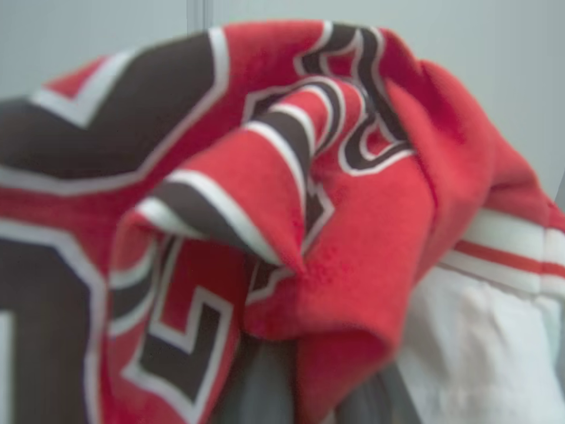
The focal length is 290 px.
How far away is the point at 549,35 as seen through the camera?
19.74 inches

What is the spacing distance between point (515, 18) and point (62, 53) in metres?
1.058

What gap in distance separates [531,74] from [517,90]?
3.7cm

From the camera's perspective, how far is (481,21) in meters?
0.551

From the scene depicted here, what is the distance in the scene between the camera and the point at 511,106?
56.1 centimetres

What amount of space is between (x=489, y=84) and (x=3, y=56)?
3.952 feet

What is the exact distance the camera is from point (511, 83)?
0.551 m

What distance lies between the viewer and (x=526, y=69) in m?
0.533

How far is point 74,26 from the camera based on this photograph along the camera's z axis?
72.5cm

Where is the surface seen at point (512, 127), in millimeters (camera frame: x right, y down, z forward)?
(487, -179, 567)

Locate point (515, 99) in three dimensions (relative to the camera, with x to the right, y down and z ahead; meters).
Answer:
(0.484, -0.234, 0.555)

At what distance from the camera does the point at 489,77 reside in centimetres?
56.8

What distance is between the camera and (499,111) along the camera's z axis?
0.572 m

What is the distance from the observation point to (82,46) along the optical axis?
2.424ft

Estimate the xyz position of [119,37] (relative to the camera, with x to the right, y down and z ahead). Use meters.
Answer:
(-0.399, -0.429, 0.719)
